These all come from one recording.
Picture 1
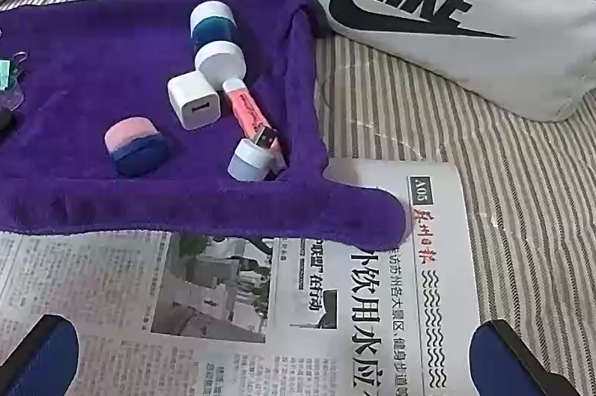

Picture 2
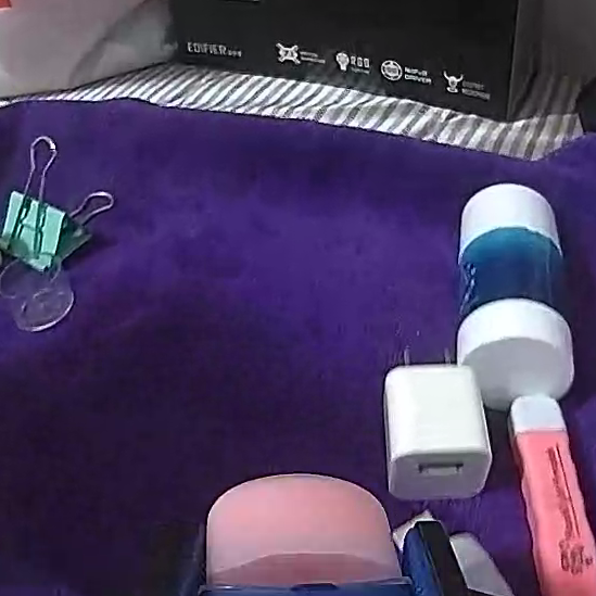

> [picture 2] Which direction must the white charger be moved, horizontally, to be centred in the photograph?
left
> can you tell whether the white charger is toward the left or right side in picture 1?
left
